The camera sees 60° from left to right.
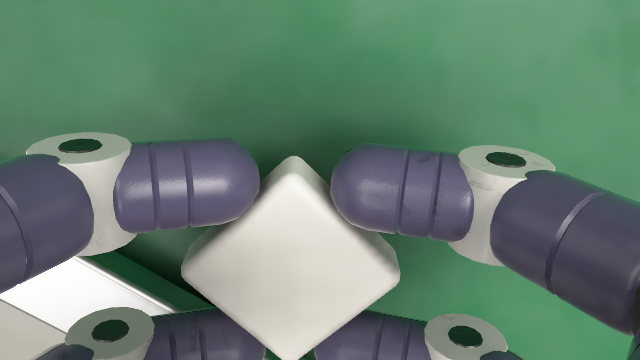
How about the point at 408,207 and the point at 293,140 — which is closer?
the point at 408,207

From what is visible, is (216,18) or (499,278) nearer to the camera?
(216,18)

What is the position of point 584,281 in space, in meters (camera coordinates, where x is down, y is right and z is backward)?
(0.022, 0.058, -0.123)

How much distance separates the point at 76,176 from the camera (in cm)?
13.6

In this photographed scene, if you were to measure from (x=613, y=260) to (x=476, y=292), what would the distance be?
0.399ft

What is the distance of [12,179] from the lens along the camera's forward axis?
0.125 m

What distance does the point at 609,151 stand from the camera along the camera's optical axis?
0.211 meters

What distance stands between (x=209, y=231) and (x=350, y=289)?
47 mm

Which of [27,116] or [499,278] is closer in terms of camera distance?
[27,116]

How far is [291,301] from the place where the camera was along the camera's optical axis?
0.171m

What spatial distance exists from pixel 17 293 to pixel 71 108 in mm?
74

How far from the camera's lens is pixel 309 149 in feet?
0.688

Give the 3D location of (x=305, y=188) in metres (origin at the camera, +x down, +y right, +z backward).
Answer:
(0.002, -0.004, -0.158)

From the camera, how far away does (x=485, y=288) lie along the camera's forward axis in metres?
0.235

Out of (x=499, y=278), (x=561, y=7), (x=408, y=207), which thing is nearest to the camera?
(x=408, y=207)

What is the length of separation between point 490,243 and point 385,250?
0.123 feet

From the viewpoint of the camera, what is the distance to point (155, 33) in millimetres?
193

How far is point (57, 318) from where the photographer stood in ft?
0.714

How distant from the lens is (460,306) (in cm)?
23.8

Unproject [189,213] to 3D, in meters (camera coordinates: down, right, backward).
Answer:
(0.009, -0.035, -0.152)

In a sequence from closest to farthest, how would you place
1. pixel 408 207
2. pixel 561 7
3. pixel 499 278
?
pixel 408 207 → pixel 561 7 → pixel 499 278

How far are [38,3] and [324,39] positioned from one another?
9.7cm

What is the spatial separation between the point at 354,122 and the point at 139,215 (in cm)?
8.9
